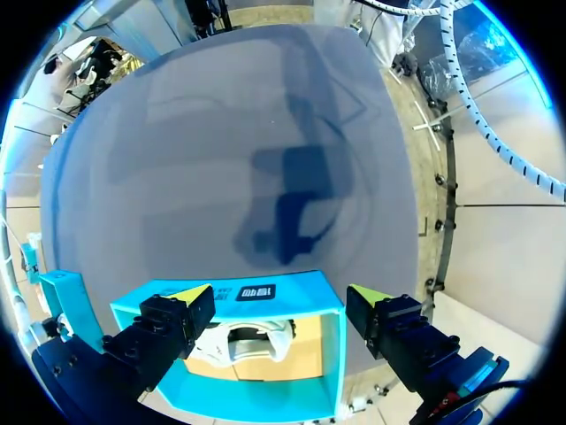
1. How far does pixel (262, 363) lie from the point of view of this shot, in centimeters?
~32.9 centimeters.
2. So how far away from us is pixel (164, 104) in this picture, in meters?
~0.322 meters.
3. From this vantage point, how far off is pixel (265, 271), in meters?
~0.330 meters.
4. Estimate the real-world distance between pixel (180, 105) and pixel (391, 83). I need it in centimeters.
~163.8 centimeters.
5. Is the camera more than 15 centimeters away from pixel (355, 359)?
Yes.
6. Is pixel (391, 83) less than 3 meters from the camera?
Yes.
